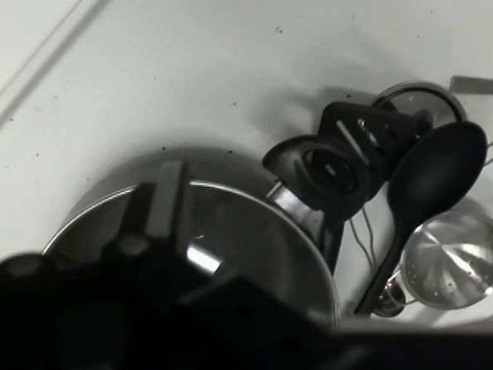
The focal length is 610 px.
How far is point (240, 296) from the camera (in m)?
0.094
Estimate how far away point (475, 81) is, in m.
0.561
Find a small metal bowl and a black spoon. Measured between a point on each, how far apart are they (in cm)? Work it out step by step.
Small metal bowl: at (455, 260), depth ≈ 55.2 cm
Black spoon: at (438, 169), depth ≈ 51.5 cm
Offset in the image plane ≈ 9.0 cm
Depth offset = 55.2 - 51.5 = 3.7 cm
Straight-line distance = √(offset in the image plane² + depth offset²) = √(9.0² + 3.7²) = 9.7 cm
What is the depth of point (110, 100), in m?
0.557
